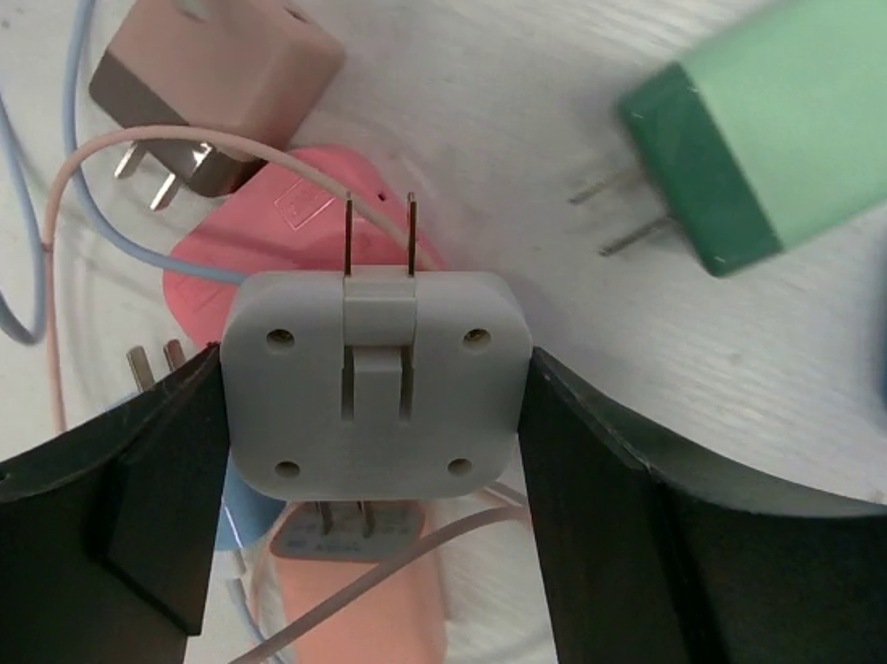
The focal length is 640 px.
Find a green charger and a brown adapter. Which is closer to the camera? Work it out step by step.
Green charger: pixel (758, 115), depth ≈ 11.0 cm
Brown adapter: pixel (217, 67), depth ≈ 13.6 cm
Depths: 11.0 < 13.6
Closer: green charger
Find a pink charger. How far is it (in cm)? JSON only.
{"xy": [257, 252], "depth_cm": 15.9}
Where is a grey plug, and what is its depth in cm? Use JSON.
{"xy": [370, 374], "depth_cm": 12.9}
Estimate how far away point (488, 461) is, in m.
0.141
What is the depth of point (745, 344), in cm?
14.6
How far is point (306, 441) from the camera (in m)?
0.138
